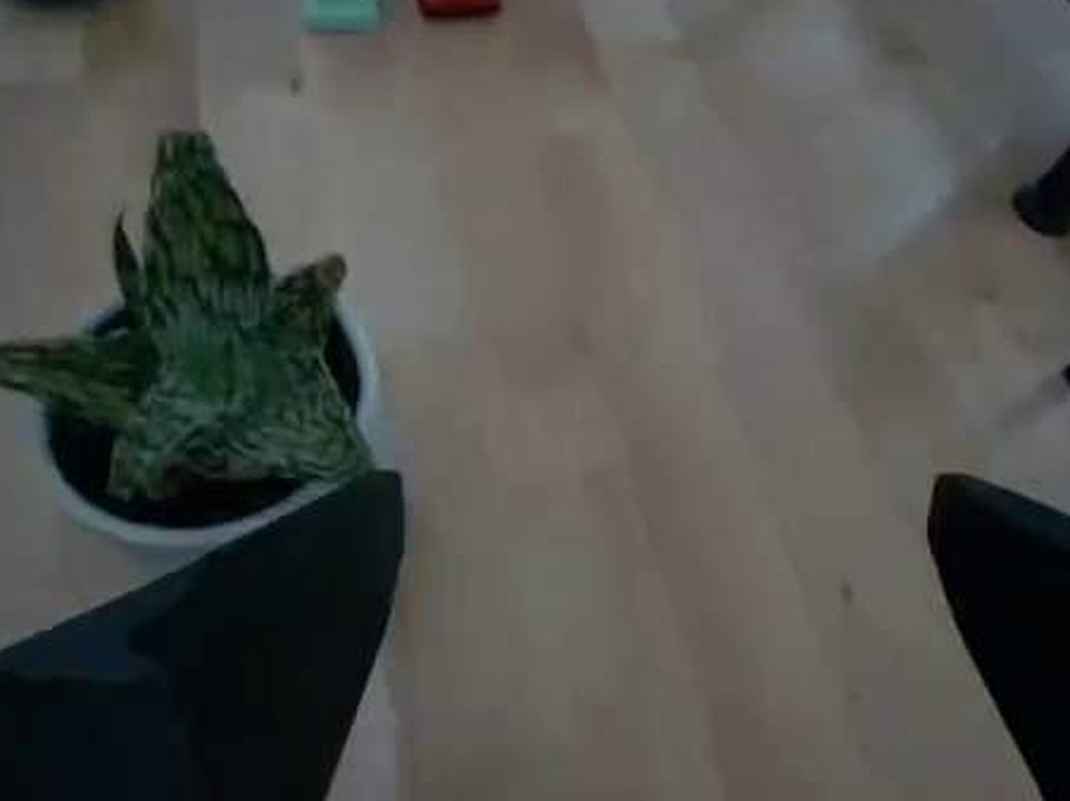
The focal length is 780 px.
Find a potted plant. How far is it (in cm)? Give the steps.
Location: (208, 388)
Edge pixels: (74, 513), (297, 268)
Size in pixels = √((297 − 74)² + (513 − 268)²) = 331 px
Actual size ≈ 6.8 cm
Distance = focal length × actual size / size in pixels = 780 × 6.8 / 331 = 16.0 cm
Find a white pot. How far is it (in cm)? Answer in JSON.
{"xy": [143, 535], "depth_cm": 15.9}
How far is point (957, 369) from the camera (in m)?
0.290
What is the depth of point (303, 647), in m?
0.077
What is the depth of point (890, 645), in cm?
23.5
